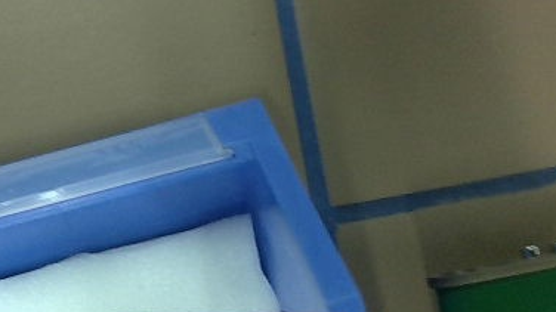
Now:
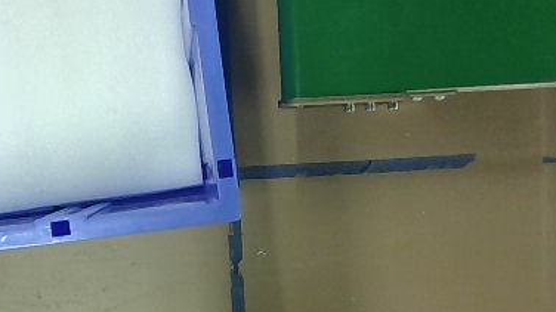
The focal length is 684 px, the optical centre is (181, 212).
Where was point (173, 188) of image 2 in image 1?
out of view
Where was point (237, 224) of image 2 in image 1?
out of view
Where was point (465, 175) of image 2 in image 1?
out of view
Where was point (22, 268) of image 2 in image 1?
out of view
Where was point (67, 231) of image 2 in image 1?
out of view
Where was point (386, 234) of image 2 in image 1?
out of view
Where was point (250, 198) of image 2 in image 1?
out of view
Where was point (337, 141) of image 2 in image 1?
out of view
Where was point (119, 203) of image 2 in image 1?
out of view
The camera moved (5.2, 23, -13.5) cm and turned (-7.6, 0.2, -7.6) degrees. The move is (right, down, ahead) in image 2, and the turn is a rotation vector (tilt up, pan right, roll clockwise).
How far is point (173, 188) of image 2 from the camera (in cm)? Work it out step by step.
In image 1: out of view, so can't triangulate
Depth by eye ≈ 47.8 cm
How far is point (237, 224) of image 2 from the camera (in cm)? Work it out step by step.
In image 1: out of view, so can't triangulate
Depth by eye ≈ 51.7 cm
